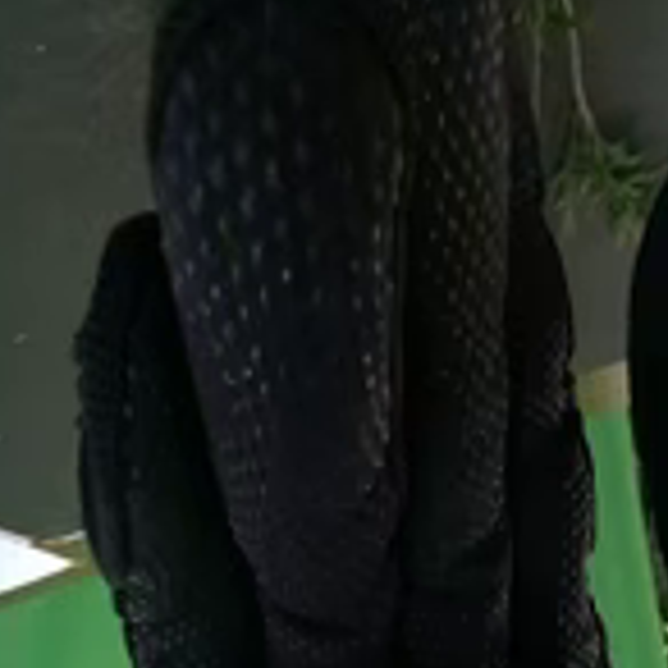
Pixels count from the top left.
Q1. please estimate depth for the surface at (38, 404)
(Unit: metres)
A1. 0.210 metres.

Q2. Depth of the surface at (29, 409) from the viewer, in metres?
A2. 0.210 metres.

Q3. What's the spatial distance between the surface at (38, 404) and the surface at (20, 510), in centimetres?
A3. 9.7 centimetres.

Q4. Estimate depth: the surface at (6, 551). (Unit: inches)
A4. 12.9 inches.

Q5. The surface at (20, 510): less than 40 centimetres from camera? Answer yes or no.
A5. Yes.

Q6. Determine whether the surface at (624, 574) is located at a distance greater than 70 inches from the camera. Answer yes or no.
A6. No.

